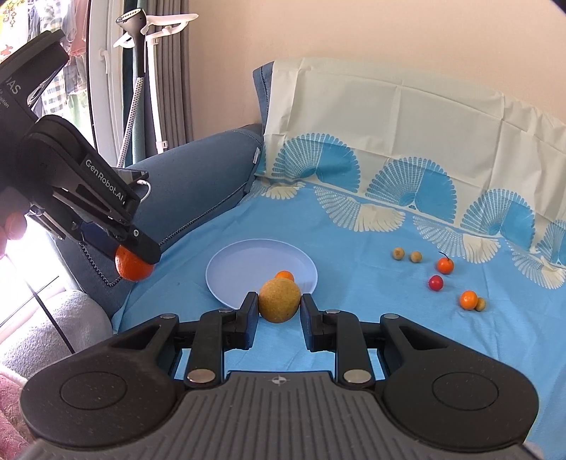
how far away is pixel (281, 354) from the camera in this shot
345 mm
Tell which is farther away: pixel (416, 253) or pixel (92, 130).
pixel (92, 130)
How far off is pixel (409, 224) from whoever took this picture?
636 mm
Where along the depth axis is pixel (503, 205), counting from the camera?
546 mm
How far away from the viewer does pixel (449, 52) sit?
544 mm
